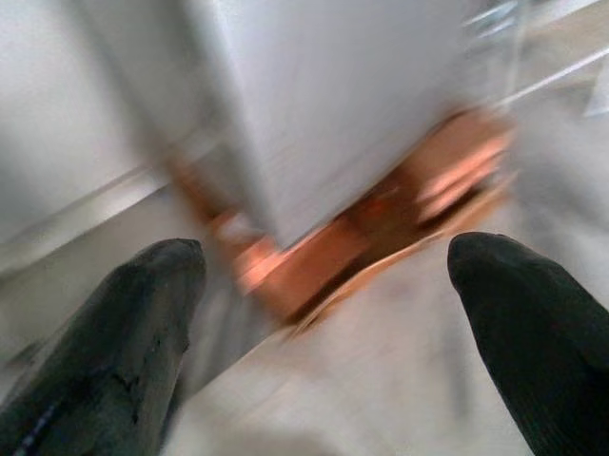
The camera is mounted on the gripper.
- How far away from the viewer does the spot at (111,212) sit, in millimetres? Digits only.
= 893
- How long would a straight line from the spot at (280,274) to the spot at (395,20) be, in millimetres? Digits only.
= 459
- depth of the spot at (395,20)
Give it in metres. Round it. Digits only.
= 0.41
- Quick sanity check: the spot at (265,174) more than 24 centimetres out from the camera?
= yep
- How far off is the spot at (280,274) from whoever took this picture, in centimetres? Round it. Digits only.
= 71
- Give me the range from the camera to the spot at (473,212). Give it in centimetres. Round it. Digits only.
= 77
